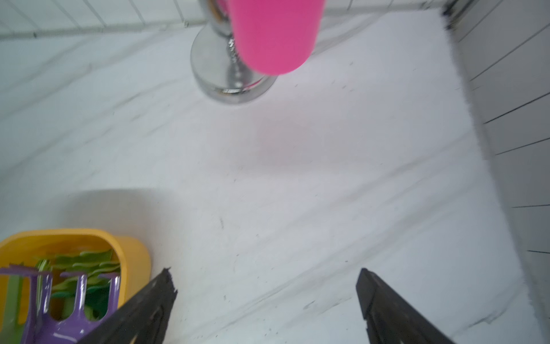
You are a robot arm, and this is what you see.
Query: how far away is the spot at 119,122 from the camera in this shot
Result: 30.5 centimetres
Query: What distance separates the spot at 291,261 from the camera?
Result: 24.9 centimetres
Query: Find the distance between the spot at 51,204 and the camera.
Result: 27.7 centimetres
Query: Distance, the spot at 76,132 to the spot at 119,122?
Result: 6.9 centimetres
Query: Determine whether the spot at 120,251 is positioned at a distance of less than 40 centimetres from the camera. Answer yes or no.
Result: Yes
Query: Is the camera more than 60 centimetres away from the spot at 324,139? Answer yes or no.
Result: No
